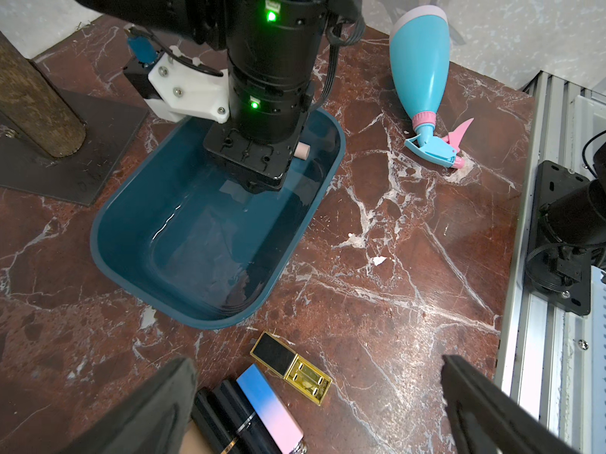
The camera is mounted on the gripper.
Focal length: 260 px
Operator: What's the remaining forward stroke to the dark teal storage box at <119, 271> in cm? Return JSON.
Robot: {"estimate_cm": 11.0}
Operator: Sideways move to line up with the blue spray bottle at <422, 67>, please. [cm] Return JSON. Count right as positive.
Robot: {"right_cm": 14.8}
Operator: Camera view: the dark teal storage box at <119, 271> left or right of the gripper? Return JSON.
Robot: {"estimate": "left"}
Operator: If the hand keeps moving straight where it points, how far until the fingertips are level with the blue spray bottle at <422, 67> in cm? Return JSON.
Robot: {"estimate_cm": 34.5}
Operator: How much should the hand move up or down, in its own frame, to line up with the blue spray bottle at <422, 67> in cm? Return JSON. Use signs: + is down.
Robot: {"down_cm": -11.2}
